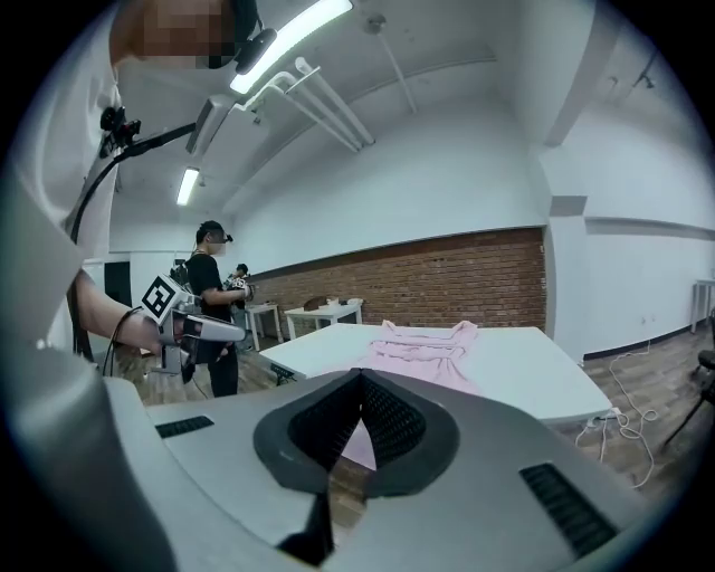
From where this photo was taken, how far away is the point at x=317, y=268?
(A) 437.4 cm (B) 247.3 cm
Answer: B
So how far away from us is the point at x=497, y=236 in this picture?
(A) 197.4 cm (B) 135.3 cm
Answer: B
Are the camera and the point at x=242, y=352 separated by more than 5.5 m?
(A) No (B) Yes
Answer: A
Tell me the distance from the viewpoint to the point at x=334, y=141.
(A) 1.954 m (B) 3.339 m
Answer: A
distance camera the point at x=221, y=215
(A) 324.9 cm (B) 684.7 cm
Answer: A
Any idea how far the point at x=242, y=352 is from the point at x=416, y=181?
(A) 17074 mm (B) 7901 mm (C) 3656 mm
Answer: C
